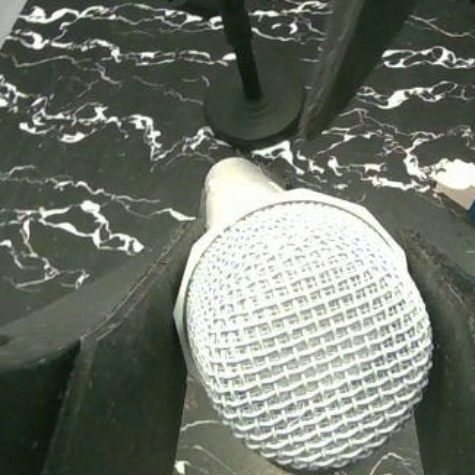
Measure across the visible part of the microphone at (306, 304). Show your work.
Physical size ≈ 4.8 cm
Opposite edges: (250, 446), (347, 202)
Size in pixels = sqrt((347 - 250)^2 + (446 - 202)^2) = 263 px
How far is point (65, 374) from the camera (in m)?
0.07
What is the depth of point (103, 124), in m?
0.62
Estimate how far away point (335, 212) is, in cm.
11.2
